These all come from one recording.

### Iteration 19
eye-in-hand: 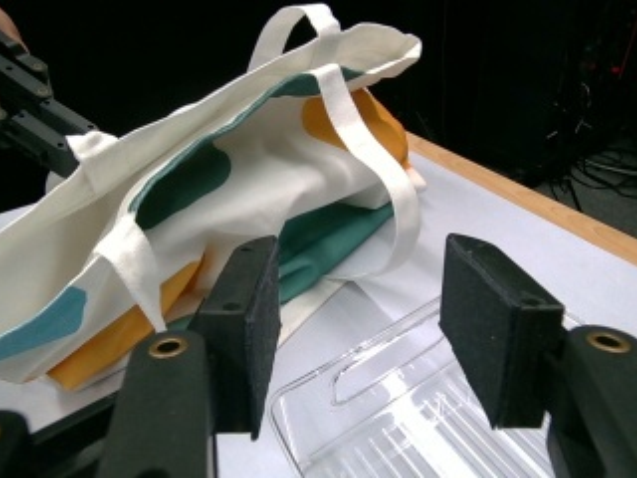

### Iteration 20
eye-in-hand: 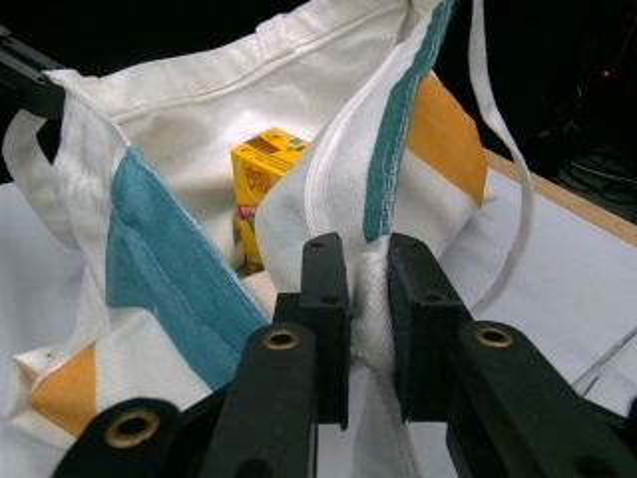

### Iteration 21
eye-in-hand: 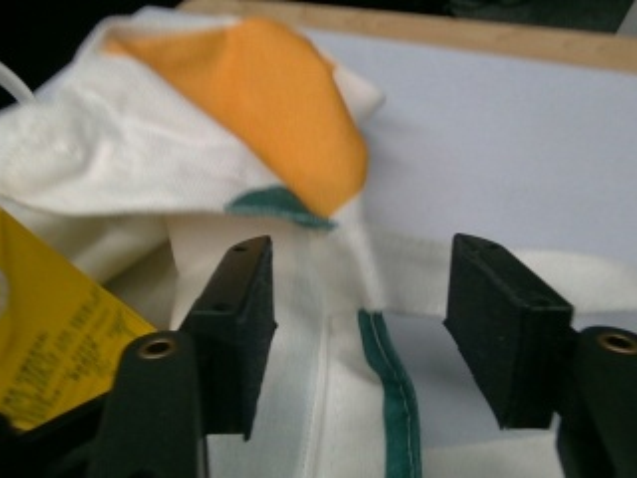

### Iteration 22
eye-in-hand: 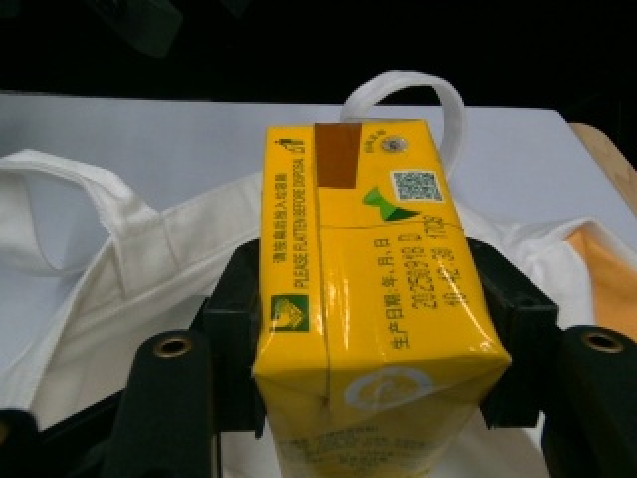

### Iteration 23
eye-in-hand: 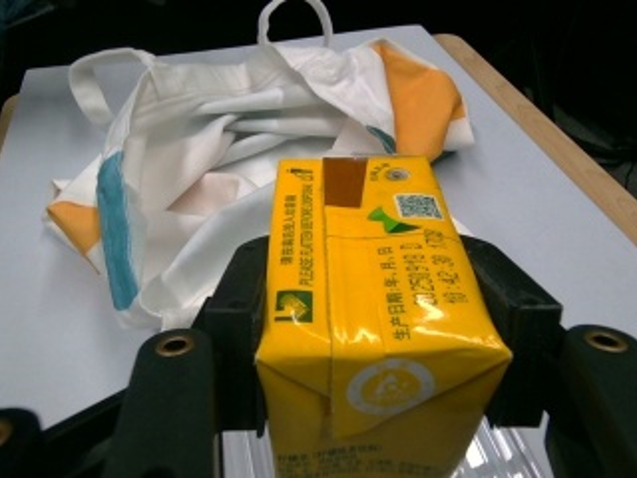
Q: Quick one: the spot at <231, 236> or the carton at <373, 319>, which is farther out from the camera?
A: The spot at <231, 236>
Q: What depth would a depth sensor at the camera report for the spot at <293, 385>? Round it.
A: ~0.07 m
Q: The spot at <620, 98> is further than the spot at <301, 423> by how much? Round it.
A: ~1.33 m
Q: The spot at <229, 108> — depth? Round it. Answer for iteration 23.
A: ~0.38 m
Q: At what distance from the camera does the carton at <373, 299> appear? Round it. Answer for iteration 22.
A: ~0.07 m
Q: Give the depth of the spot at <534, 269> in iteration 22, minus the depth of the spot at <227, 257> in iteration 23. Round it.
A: -0.10 m
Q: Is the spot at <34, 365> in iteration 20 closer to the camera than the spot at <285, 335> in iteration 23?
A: No
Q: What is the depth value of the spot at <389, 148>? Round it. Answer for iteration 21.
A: ~0.23 m
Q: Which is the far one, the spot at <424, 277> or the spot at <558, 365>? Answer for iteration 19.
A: The spot at <424, 277>
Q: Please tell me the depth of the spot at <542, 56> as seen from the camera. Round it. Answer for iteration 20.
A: ~1.38 m
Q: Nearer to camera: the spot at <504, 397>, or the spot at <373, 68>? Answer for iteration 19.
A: The spot at <504, 397>
